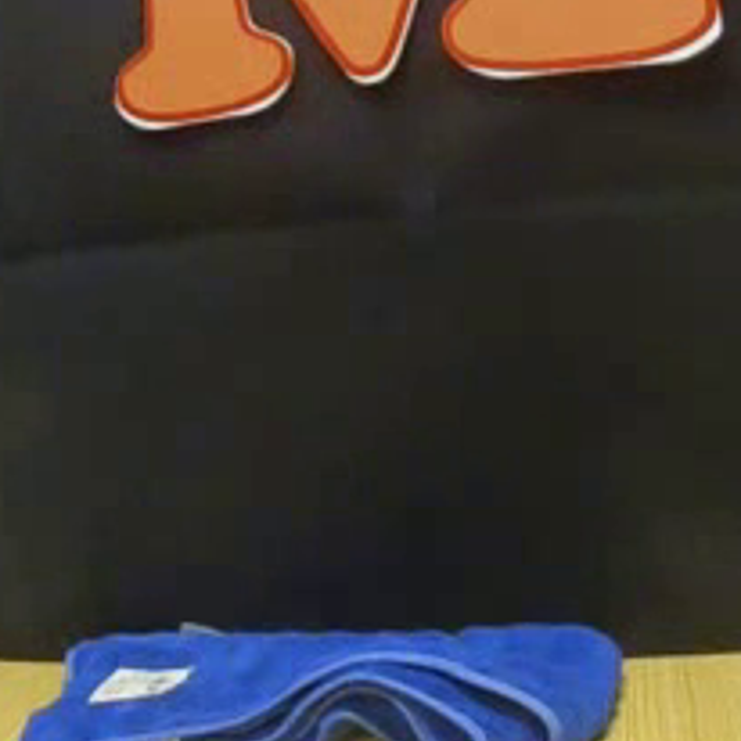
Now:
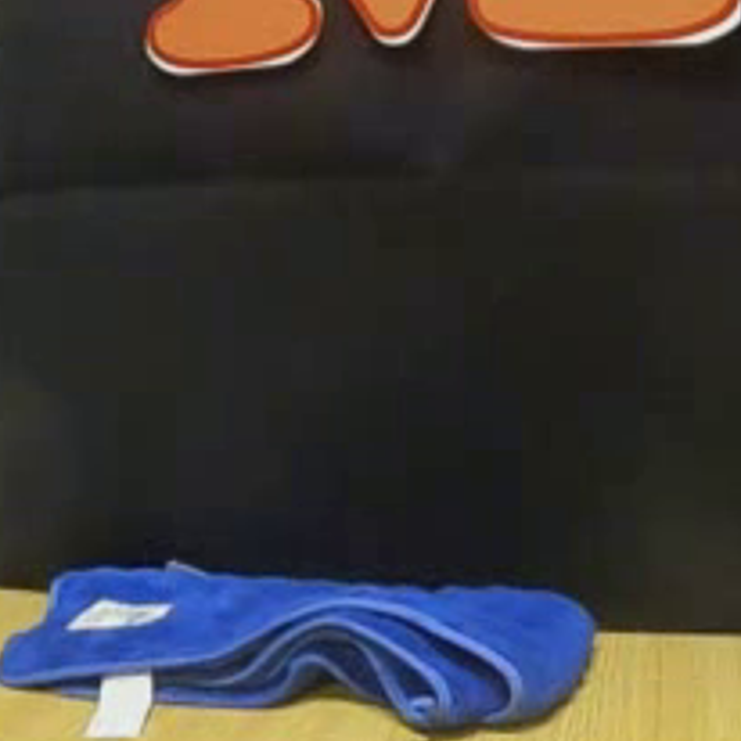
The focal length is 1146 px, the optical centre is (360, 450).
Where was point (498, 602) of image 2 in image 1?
[523, 641]
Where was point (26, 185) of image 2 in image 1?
[4, 251]
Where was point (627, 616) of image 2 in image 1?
[652, 642]
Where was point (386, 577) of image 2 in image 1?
[406, 624]
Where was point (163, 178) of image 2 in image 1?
[144, 234]
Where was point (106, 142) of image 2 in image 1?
[82, 202]
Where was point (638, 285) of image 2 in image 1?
[636, 310]
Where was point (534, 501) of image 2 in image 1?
[550, 534]
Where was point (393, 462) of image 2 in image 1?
[404, 505]
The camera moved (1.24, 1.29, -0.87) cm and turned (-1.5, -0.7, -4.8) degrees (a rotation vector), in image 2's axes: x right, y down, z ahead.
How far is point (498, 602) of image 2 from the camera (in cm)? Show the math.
Match in image 1: (523, 641)
Lens distortion: too large to triangulate
Estimated depth ≈ 64.5 cm
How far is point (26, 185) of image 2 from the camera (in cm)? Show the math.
Match in image 1: (4, 251)
Lens distortion: too large to triangulate
Estimated depth ≈ 72.5 cm
